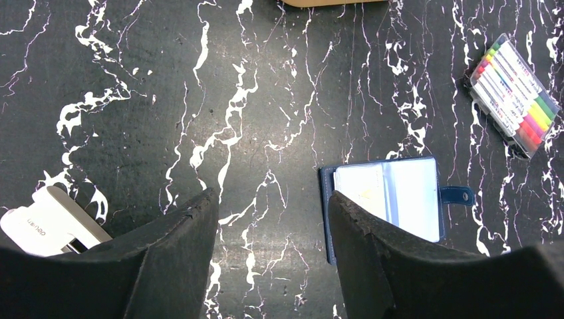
### What side-to-side motion aligns the claw with the wallet, in cm? Positive means right.
13.1

### Tell me whether the jaws would still fall short of the wallet once pushed 4.9 centimetres along their axis. Reply YES or NO.
YES

